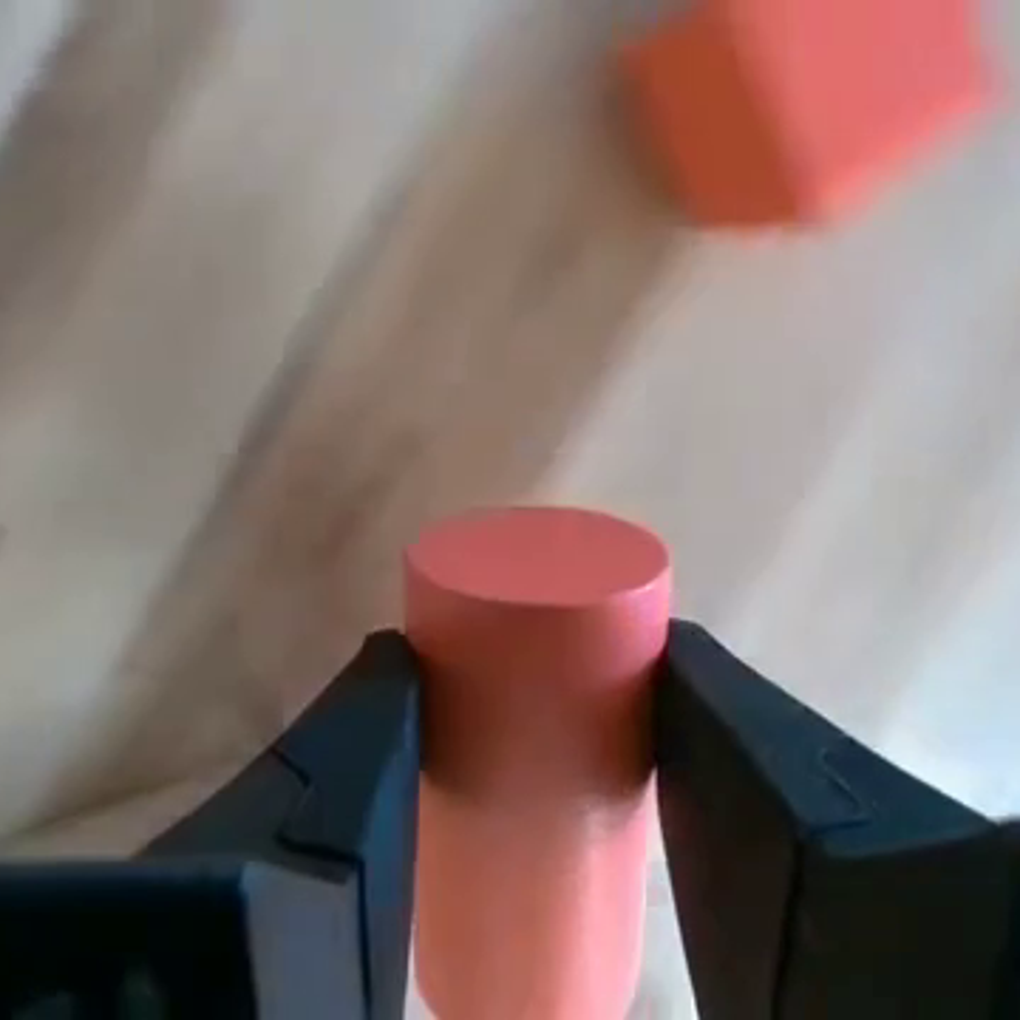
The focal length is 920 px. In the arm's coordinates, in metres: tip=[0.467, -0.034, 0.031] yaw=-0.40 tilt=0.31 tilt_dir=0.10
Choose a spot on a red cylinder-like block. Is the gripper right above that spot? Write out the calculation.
Red cylinder-like block: at (536, 579)
Spot straight below the gripper: (523, 669)
Gap right in the picture ≈ -0.006 m
Gap up in the picture ≈ 0.016 m
Picture right, in the arm's axes = (cos(yaw), sin(yaw)) = (cos(-0.40), sin(-0.40)) = (0.921, -0.389)
Picture up, in the arm's axes = (-sin(yaw), cos(yaw)) = (0.389, 0.921)
Move = gap right × picture right + gap up × picture up = -0.006 × (0.921, -0.389) + 0.016 × (0.389, 0.921) = (0.001, 0.017) m
Goal = tip + move = (0.467, -0.034) + (0.001, 0.017) = (0.468, -0.017) m
Distance to move = √(0.001² + 0.017²) = 0.017 m
Lined up (within 0.02 m)? 0.017 < 0.02, so yes
